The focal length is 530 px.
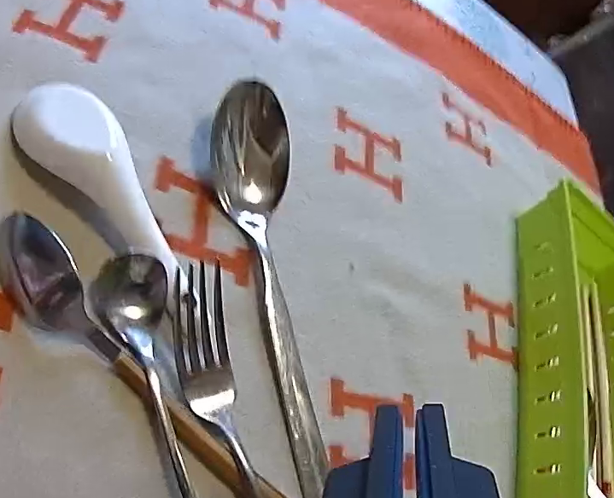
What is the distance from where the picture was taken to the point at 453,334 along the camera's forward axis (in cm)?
26.6

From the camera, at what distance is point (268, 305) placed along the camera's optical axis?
0.21 meters

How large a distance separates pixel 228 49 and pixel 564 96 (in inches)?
16.72

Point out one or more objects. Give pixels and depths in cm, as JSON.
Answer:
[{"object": "long spoon", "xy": [253, 155], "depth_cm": 22.0}, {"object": "white spoon", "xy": [78, 147], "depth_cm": 17.5}, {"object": "fork", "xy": [206, 334], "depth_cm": 18.9}]

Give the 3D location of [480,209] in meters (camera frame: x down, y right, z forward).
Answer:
(-0.026, 0.110, 0.323)

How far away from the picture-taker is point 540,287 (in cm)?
29.5

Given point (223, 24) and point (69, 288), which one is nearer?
point (69, 288)

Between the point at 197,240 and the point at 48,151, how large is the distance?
0.07 meters

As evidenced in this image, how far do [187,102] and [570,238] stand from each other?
0.747 ft

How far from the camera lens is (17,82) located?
0.19m

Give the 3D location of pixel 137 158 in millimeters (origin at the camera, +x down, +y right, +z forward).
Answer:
(-38, -71, 207)

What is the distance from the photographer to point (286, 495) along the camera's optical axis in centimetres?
18.2

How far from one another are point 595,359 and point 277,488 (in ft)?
0.84

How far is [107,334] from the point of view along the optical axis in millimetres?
168

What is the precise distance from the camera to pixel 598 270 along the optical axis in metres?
0.38

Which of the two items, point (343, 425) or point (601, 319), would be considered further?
point (601, 319)

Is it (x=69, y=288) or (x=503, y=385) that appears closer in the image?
(x=69, y=288)

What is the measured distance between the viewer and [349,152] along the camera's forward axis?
276 millimetres
